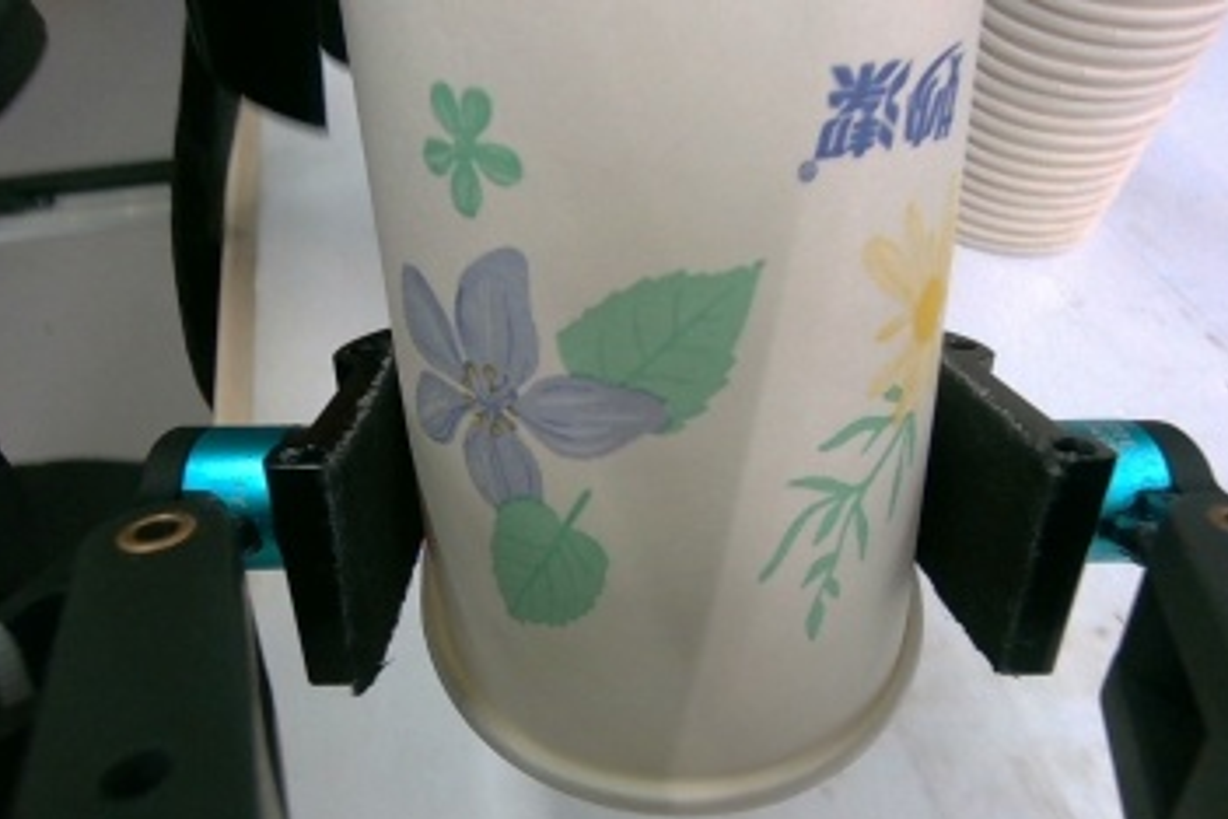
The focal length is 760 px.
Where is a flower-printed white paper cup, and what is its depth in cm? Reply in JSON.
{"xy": [662, 169], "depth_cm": 6.0}
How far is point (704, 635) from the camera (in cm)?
8.0
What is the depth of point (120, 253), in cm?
126.6
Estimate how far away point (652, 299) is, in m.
0.07
